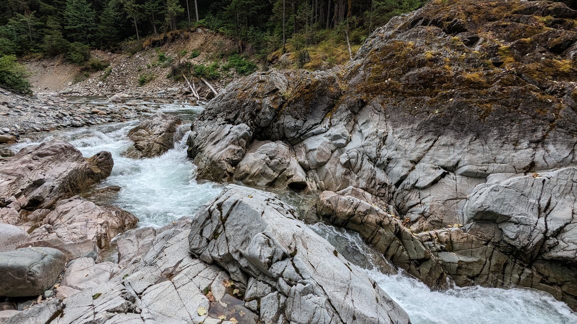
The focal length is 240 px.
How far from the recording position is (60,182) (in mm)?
9797

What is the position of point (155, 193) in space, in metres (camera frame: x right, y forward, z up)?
(-6.09, 10.94, -1.43)

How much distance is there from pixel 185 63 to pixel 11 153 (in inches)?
1149

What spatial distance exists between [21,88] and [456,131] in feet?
113

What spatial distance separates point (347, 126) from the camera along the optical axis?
36.5ft

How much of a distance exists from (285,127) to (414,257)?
812cm

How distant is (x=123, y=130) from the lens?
708 inches

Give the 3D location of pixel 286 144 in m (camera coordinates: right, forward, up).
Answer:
(-0.09, 12.35, 0.92)

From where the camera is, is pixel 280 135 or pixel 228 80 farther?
pixel 228 80

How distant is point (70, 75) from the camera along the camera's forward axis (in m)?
38.6

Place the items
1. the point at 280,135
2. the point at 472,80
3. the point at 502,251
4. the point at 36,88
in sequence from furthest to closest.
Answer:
the point at 36,88
the point at 280,135
the point at 472,80
the point at 502,251

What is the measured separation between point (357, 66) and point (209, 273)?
12053mm

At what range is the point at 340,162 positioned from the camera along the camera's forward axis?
10.4m

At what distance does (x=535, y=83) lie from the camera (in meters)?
8.36

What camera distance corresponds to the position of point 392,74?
1130cm

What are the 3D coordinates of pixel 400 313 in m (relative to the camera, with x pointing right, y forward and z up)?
(2.38, 5.09, -3.25)

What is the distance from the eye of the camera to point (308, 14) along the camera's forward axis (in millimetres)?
31188

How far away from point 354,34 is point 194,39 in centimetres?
3131

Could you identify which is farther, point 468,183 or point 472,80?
point 472,80

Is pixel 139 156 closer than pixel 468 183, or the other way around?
pixel 468 183

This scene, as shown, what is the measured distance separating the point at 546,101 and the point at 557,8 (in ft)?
17.0

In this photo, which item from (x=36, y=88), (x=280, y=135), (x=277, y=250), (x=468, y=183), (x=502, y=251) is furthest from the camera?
(x=36, y=88)

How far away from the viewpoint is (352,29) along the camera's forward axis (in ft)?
91.8
